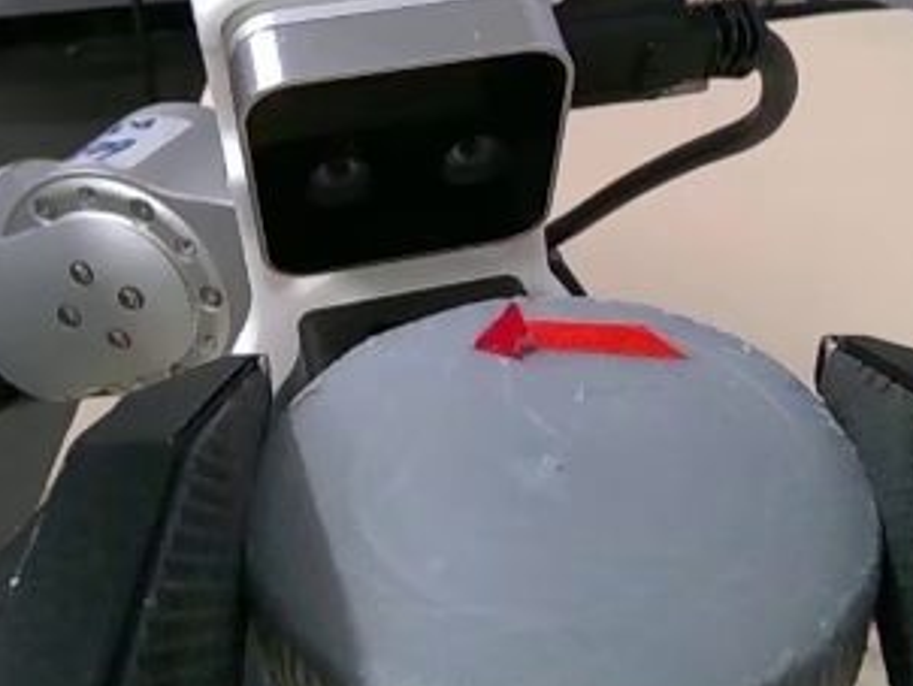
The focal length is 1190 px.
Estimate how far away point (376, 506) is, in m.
0.09
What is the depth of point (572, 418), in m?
0.09
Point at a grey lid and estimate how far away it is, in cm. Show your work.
Position in the image: (566, 587)
Endpoints: (253, 550), (875, 578)
Apparent size = √((875 - 253)² + (578 - 550)²) = 623 px
Real size ≈ 4.3 cm
Depth = focal length · real size / apparent size = 1190 · 4.3 / 623 = 8.2 cm
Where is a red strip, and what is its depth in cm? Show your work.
Position in the image: (512, 336)
Endpoints: (482, 332), (657, 332)
Apparent size = 657 - 482 = 175 px
Real size ≈ 1.5 cm
Depth = focal length · real size / apparent size = 1190 · 1.5 / 175 = 10.2 cm
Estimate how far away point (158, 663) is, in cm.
6.5
